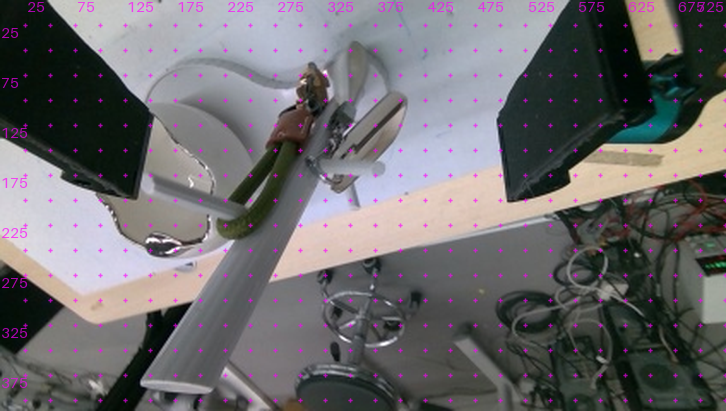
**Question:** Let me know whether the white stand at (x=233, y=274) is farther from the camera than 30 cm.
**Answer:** No

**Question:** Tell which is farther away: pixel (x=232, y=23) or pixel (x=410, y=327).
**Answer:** Pixel (x=410, y=327)

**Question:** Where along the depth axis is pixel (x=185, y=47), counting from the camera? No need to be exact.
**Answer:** 32 cm

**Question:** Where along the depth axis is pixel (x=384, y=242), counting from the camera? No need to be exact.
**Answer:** 44 cm

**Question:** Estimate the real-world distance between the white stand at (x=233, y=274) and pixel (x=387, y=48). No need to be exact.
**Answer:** 22 cm

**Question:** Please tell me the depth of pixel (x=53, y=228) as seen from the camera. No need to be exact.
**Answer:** 52 cm

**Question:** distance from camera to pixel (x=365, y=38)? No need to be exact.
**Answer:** 29 cm

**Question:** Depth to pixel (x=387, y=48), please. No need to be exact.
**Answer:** 29 cm

